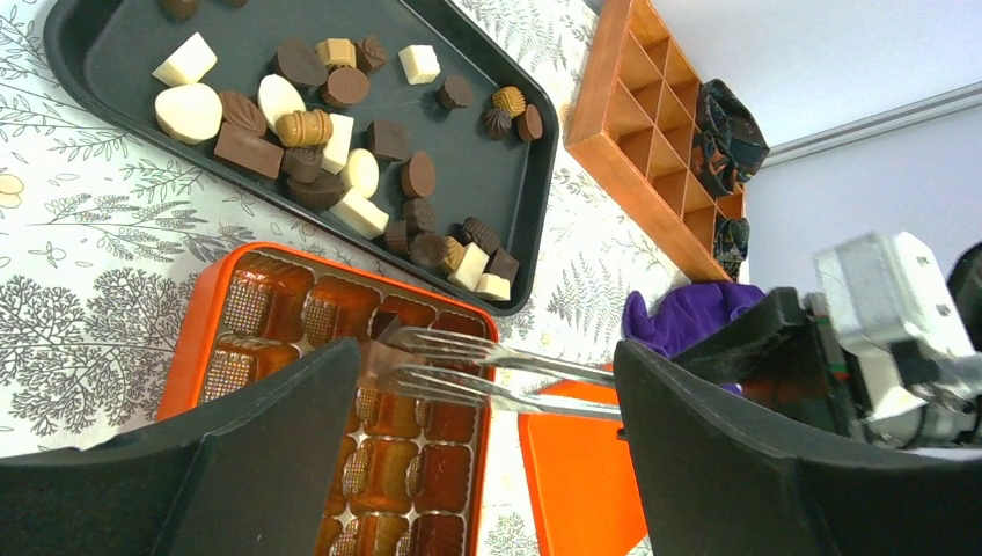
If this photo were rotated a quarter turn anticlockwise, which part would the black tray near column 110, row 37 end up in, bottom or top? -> bottom
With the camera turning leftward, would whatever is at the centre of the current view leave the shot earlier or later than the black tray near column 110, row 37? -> earlier
